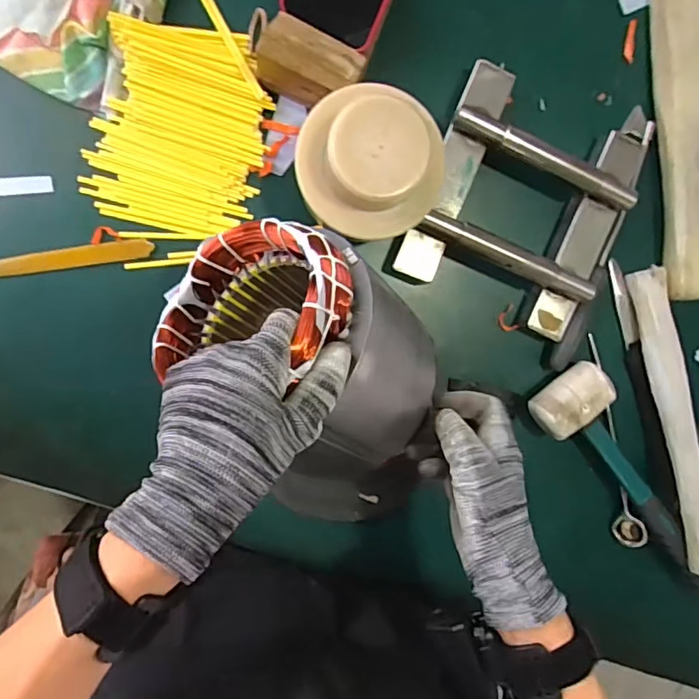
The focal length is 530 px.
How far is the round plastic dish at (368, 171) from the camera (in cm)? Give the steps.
Edges: (368, 82), (368, 241)
Real span parallel to the image plane: about 11.5 cm
Span in pixels = 241 - 82 = 159 px
Distance = focal length * real span / span in pixels = 530 * 11.5 / 159 = 38.3 cm
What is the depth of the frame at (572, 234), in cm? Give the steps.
Edges: (651, 122), (551, 368)
Real span parallel to the image plane: about 24.1 cm
Span in pixels = sqrt((651 - 551)^2 + (368 - 122)^2) = 266 px
Distance = focal length * real span / span in pixels = 530 * 24.1 / 266 = 48.0 cm
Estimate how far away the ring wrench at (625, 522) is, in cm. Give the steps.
Edges: (587, 335), (644, 545)
Real span parallel to the image plane: about 21.8 cm
Span in pixels = sqrt((644 - 587)^2 + (545 - 335)^2) = 218 px
Distance = focal length * real span / span in pixels = 530 * 21.8 / 218 = 53.0 cm
